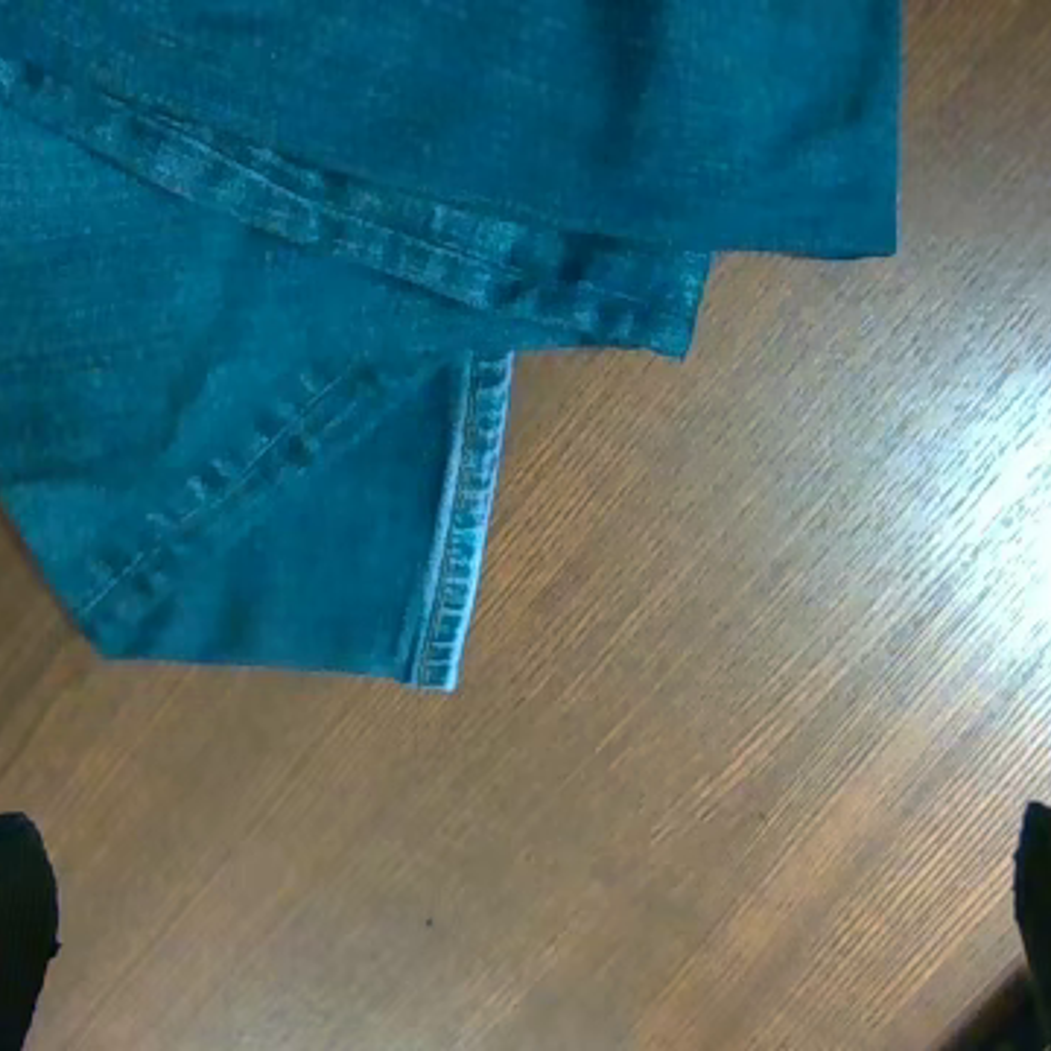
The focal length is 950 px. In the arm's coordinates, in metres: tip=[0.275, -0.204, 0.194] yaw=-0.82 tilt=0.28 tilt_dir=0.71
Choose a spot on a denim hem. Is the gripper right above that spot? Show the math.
Denim hem: at (456, 567)
Where the gripper would land: (500, 538)
Gap right in the image ≈ -0.014 m
Gap up in the image ≈ -0.008 m
Image right, in the arm's axes = (cos(yaw), sin(yaw)) = (cos(-0.82), sin(-0.82)) = (0.682, -0.731)
Image up, in the arm's axes = (-sin(yaw), cos(yaw)) = (0.731, 0.682)
Move = gap right × image right + gap up × image up = -0.014 × (0.682, -0.731) + (-0.008) × (0.731, 0.682) = (-0.015, 0.005) m
Target = tip + move = (0.275, -0.204) + (-0.015, 0.005) = (0.260, -0.199) m
Length of the move = √((-0.015)² + 0.005²) = 0.016 m
Lined up (within 0.02 m)? 0.016 < 0.02, so yes
